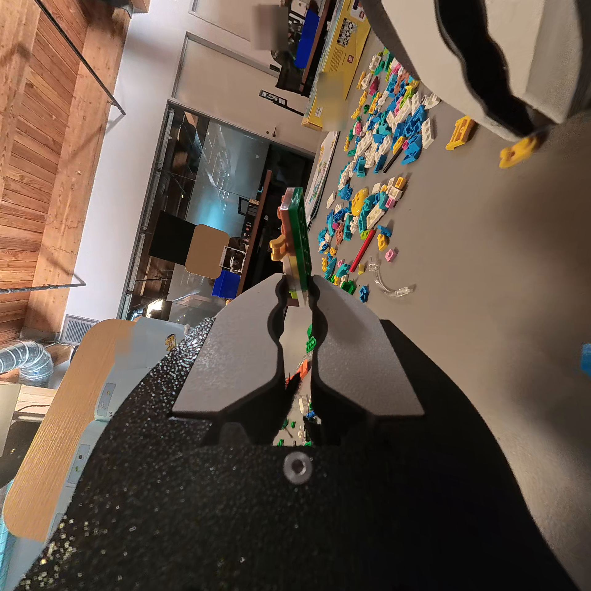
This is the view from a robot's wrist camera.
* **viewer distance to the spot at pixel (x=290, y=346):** 43.3 centimeters.
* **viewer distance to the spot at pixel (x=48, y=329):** 336.4 centimeters.
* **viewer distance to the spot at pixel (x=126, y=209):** 349.9 centimeters.
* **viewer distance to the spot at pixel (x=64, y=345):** 341.4 centimeters.
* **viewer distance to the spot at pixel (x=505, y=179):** 11.9 centimeters.
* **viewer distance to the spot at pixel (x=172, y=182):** 366.9 centimeters.
